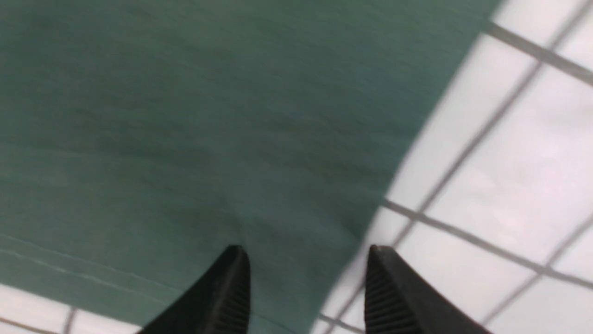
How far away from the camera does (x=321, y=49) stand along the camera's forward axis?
0.093 meters

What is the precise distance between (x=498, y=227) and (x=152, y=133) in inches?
3.70

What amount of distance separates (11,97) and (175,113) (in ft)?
0.133

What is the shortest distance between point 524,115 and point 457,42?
2.4 cm

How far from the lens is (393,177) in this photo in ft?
0.352

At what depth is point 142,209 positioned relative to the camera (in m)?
0.118

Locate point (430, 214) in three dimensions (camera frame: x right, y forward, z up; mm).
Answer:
(35, 112, -11)

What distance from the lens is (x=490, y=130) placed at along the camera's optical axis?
99 mm

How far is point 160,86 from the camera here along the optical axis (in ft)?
0.326

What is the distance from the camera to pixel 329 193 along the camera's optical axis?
0.111 metres

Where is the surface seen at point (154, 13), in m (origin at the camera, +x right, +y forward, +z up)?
(-0.032, 0.092, 0.035)

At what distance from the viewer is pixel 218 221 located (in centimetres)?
11.7

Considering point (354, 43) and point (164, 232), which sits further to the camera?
point (164, 232)

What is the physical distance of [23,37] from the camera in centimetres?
9.6

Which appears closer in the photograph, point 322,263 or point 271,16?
point 271,16

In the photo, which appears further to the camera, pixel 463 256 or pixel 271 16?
pixel 463 256

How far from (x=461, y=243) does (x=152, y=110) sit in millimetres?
89

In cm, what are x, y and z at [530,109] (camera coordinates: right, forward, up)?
(5.3, 9.6, 1.4)

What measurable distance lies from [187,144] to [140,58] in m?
0.023

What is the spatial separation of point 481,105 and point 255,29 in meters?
0.054

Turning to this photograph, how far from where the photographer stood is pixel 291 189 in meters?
0.111
